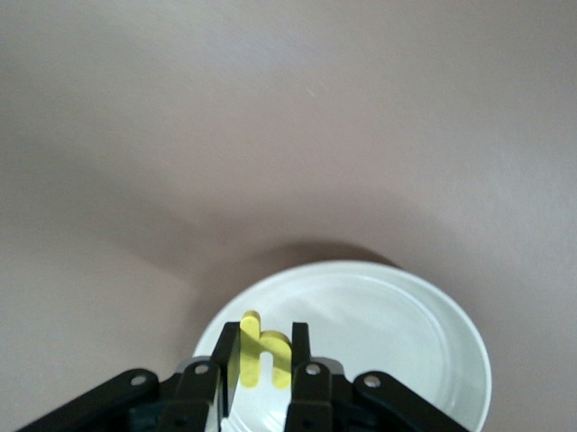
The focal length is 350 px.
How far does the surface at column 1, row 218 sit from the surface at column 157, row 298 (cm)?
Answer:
Roughly 11.2 centimeters
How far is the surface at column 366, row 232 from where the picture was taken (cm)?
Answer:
Roughly 22.4 centimeters
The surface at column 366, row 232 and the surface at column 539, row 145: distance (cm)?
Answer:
Roughly 11.7 centimeters
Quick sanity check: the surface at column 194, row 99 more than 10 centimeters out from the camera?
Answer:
Yes
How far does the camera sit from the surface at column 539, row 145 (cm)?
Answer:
Roughly 21.0 centimeters
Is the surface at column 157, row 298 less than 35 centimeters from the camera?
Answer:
Yes
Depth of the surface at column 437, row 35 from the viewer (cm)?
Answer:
Roughly 19.5 centimeters
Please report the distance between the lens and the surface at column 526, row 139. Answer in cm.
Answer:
Roughly 20.9 centimeters
